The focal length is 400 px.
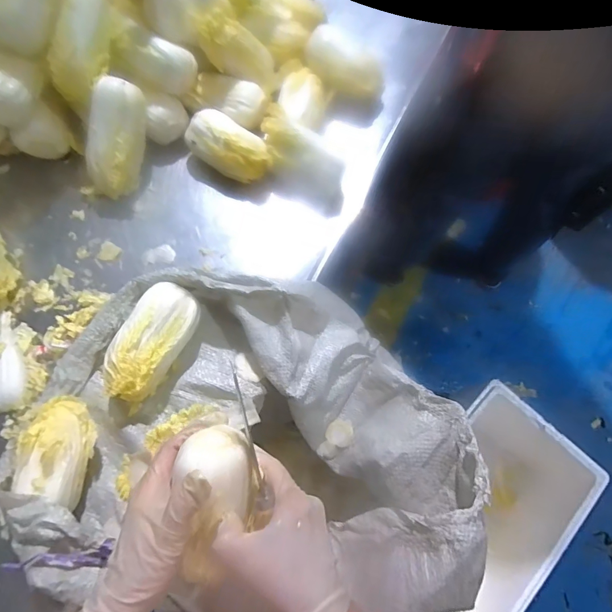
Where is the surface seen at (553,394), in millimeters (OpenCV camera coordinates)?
(778, 278, 1257)

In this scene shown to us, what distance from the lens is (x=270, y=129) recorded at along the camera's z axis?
57.3cm

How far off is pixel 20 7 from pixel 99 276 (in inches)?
12.72

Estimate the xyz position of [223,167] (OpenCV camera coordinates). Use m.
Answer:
(-0.119, -0.201, 0.581)

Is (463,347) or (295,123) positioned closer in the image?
(295,123)

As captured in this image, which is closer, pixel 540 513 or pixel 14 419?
pixel 14 419

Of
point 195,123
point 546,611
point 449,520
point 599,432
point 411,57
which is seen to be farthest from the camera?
point 599,432

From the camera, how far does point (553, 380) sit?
1.265 metres

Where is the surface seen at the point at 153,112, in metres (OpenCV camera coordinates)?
(-0.225, -0.286, 0.591)

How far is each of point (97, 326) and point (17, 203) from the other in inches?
11.78

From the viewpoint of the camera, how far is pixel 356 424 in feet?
1.838

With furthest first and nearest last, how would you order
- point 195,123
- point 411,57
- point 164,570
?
point 411,57, point 195,123, point 164,570

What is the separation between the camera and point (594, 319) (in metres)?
1.305

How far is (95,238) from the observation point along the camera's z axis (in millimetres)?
585

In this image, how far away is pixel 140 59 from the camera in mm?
554

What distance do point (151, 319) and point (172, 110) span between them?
33.4cm

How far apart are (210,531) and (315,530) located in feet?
0.269

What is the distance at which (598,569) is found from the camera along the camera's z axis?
109.5 centimetres

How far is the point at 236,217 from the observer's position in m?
0.601

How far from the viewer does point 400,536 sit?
1.270ft

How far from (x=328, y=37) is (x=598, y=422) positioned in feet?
4.280

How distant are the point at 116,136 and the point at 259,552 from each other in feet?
1.749
